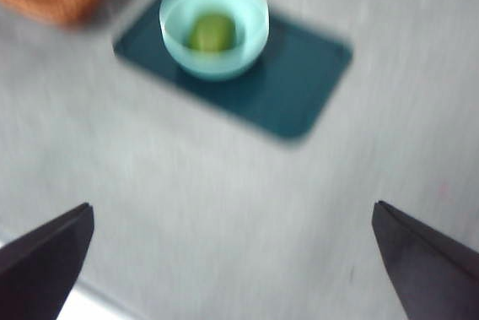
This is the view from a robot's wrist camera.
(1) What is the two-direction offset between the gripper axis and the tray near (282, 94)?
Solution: Right 0.058 m, then down 0.056 m.
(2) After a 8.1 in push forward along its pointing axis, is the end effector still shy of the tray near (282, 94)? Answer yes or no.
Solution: Yes.
